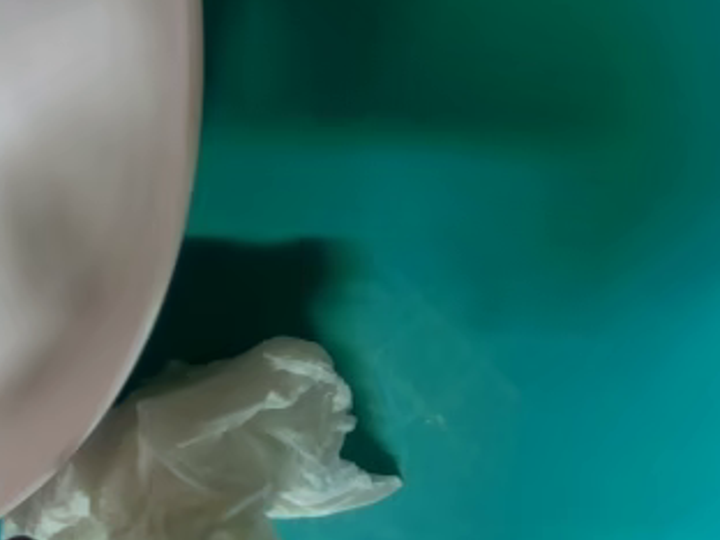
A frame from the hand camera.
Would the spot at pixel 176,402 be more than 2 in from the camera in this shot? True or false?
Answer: True
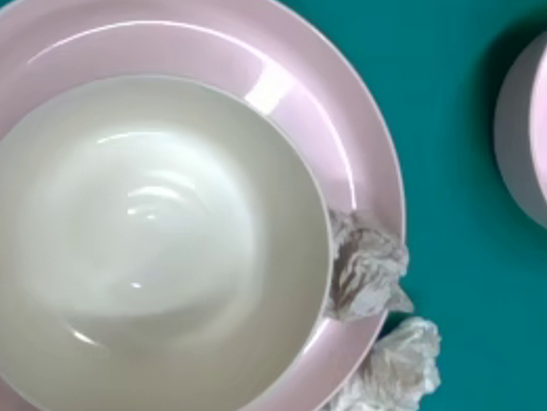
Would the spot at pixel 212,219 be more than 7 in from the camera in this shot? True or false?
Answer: True
